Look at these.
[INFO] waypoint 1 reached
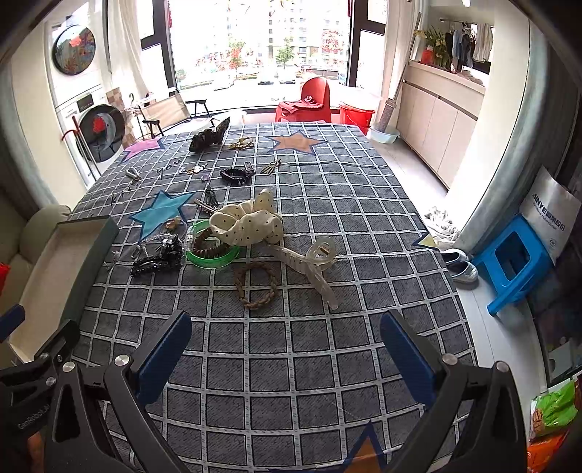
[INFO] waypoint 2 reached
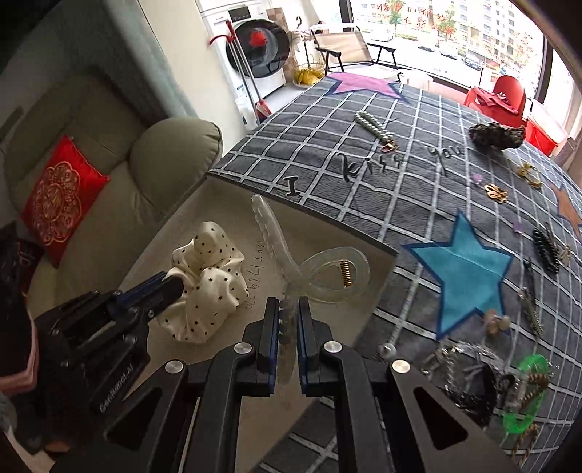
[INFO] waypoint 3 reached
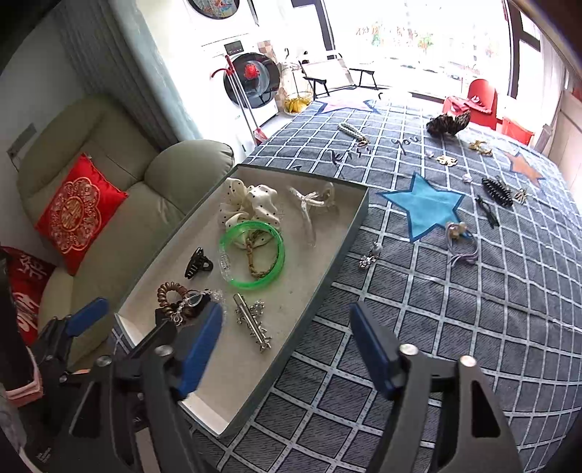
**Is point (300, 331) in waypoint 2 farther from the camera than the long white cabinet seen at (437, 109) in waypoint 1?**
nope

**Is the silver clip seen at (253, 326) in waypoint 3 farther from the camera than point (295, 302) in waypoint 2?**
yep

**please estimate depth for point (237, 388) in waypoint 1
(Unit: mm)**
181 mm

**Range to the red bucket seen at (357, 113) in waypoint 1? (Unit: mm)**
1574 mm

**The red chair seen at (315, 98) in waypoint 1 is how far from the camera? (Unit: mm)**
1546 mm

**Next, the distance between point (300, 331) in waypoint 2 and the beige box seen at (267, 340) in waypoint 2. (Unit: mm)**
15 mm

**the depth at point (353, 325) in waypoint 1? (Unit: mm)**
222 mm

